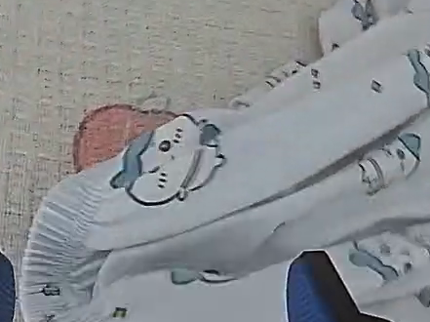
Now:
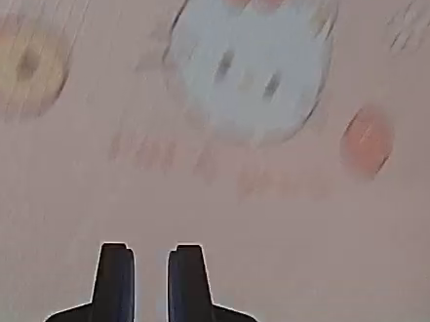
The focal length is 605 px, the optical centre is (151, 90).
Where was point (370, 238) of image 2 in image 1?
out of view
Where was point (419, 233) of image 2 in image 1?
out of view
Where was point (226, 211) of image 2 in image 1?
out of view
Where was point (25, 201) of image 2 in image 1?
out of view
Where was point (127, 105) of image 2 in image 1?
out of view
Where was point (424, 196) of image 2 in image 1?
out of view
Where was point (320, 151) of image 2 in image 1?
out of view
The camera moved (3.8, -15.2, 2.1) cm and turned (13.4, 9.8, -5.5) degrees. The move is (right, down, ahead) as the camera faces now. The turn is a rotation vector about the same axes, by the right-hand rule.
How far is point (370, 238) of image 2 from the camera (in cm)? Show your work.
Match in image 1: out of view, so can't triangulate
Depth ≈ 53.1 cm
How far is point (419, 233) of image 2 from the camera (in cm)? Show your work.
Match in image 1: out of view, so can't triangulate
Depth ≈ 56.5 cm
